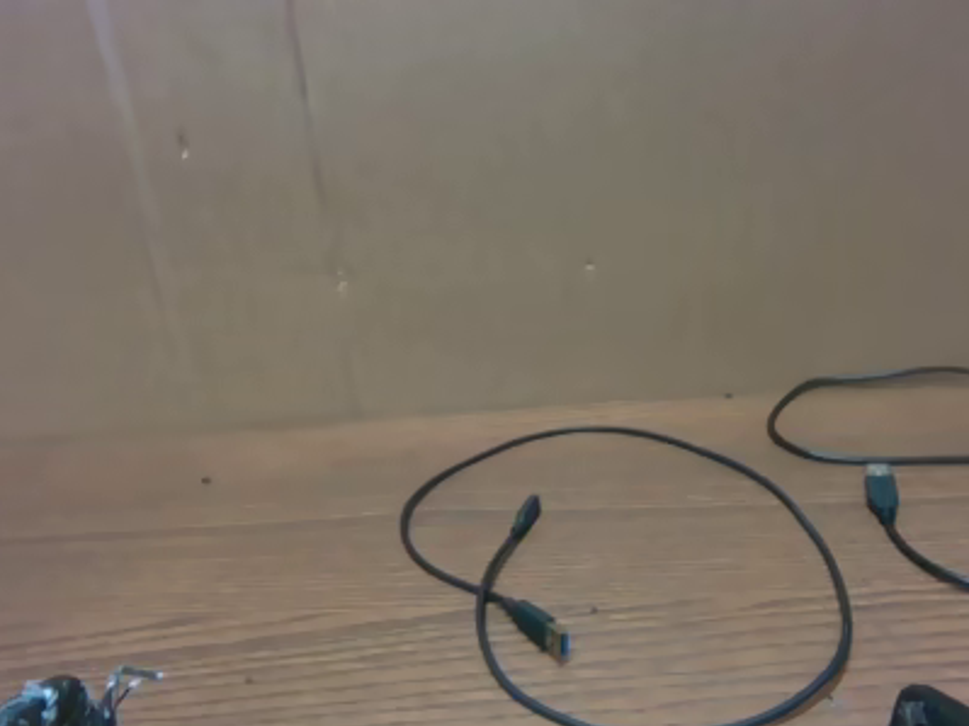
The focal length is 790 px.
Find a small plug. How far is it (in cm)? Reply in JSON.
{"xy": [537, 622], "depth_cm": 38.1}
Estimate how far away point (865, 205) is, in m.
0.56
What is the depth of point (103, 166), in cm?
58.7
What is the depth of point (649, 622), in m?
0.39
